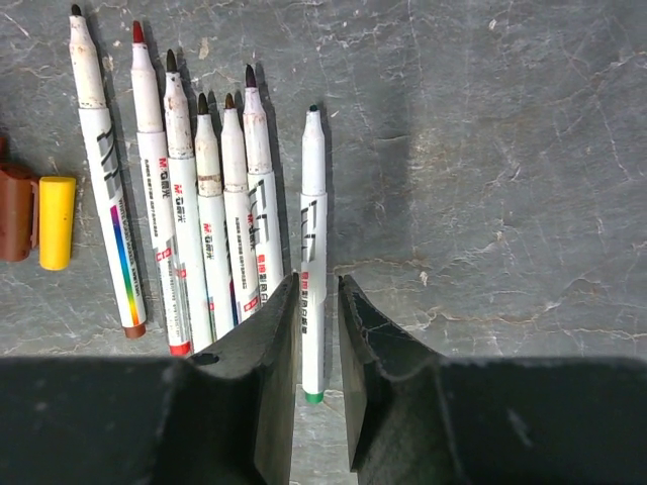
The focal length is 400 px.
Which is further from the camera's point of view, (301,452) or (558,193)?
(301,452)

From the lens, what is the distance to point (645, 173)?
0.137 meters

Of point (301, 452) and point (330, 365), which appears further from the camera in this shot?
point (301, 452)

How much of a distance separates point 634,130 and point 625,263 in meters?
0.050

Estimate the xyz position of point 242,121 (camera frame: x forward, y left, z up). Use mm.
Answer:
(143, 29, 44)

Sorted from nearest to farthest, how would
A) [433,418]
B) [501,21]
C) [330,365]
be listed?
[433,418] < [501,21] < [330,365]

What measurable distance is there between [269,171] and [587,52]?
0.364ft

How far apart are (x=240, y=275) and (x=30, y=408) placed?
0.127 m

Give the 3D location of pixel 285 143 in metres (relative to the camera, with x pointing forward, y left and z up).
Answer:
(0.145, 0.014, 0.037)

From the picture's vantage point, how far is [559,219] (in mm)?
146

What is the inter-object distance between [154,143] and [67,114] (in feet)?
0.131

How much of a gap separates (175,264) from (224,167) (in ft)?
0.153

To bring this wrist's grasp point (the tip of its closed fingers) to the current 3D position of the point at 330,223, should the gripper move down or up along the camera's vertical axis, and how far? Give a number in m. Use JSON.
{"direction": "up", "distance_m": 0.025}

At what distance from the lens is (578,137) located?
134 mm

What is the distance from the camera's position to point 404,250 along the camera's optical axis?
6.18 inches

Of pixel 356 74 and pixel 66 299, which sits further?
pixel 66 299

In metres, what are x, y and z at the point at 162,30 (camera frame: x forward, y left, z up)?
(0.135, 0.055, 0.073)

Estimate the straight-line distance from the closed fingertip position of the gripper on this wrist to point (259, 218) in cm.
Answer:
3.4

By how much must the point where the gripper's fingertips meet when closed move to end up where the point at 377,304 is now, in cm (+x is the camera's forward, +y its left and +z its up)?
(1.9, -2.5, -0.9)

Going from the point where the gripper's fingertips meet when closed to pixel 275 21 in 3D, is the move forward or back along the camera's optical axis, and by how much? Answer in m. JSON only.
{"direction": "back", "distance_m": 0.019}

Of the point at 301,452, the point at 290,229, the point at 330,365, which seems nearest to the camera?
the point at 290,229

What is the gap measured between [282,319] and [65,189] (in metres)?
0.112

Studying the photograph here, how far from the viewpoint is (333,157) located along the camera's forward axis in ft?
0.478

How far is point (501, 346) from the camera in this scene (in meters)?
0.170

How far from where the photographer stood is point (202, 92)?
14.1 cm

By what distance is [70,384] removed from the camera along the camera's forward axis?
33mm

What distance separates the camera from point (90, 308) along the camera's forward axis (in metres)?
0.185
